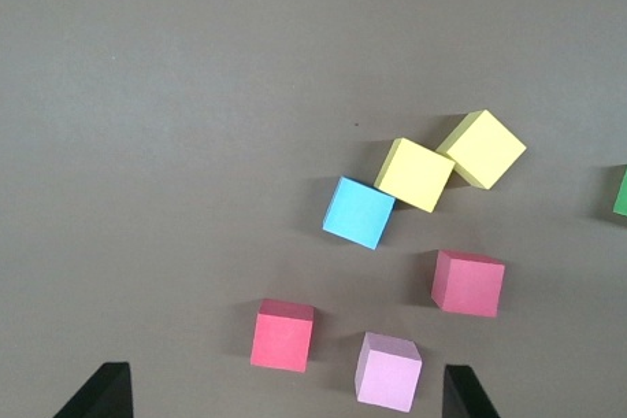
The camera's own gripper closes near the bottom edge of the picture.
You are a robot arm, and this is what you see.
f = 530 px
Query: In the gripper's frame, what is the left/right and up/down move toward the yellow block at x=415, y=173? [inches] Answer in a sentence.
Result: Getting the TCP in line with the yellow block at x=415, y=173 takes 4.4 in right and 2.1 in up.
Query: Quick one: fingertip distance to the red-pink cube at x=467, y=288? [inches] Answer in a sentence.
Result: The straight-line distance between the gripper tips and the red-pink cube at x=467, y=288 is 17.5 in.
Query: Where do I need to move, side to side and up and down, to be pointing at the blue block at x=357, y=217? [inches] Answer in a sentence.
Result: The alignment correction needed for the blue block at x=357, y=217 in the gripper's own frame is 1.9 in right and 0.3 in up.
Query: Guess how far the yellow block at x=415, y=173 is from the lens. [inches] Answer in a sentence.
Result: The camera sees the yellow block at x=415, y=173 at a depth of 22.3 in.
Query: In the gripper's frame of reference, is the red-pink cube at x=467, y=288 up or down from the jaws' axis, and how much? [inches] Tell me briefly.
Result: It's 2.8 in down.
